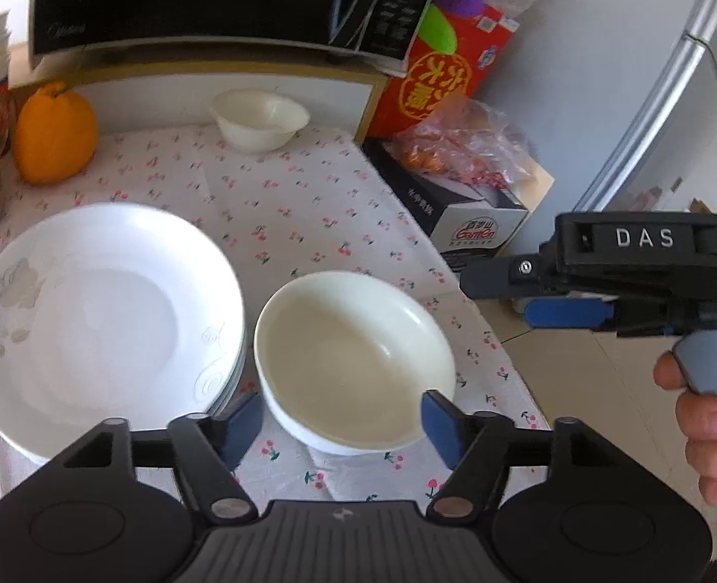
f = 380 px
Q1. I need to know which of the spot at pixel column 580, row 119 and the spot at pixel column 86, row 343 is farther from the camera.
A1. spot at pixel column 580, row 119

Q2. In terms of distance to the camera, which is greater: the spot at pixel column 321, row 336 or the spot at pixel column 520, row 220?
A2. spot at pixel column 520, row 220

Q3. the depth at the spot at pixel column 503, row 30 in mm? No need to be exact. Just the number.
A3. 566

